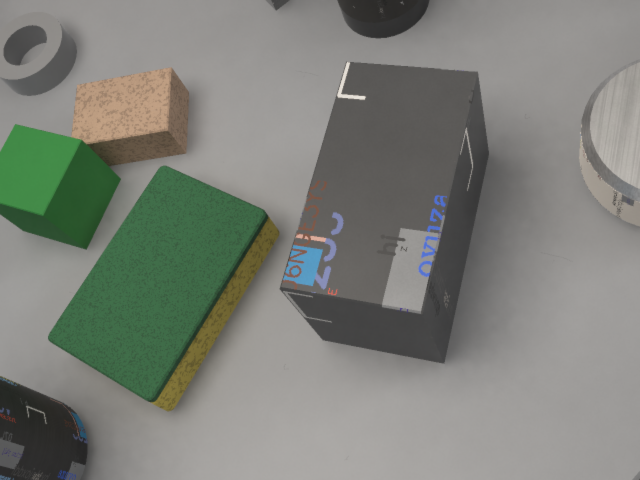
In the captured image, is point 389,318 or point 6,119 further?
point 6,119

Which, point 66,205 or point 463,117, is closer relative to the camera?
point 463,117

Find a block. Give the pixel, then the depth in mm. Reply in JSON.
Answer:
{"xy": [54, 185], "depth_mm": 450}

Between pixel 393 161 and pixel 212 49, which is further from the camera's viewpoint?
pixel 212 49

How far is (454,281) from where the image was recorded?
1.306ft

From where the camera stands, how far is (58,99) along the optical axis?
1.773 ft

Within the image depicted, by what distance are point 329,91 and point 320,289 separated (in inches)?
6.89

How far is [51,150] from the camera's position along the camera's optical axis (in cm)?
46.0

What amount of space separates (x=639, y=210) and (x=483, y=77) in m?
0.12

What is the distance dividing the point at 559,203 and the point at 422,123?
0.10 metres

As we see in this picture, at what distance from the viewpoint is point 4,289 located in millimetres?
490

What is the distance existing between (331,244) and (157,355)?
0.12 meters

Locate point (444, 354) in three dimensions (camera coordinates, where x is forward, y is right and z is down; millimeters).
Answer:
(401, 61, 56)

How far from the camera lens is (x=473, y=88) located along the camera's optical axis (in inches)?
14.71

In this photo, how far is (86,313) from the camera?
43.6 cm

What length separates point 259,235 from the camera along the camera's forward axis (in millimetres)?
437

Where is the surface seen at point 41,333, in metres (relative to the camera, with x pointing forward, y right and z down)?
(0.471, -0.160, 0.054)

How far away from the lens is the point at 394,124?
0.38 metres
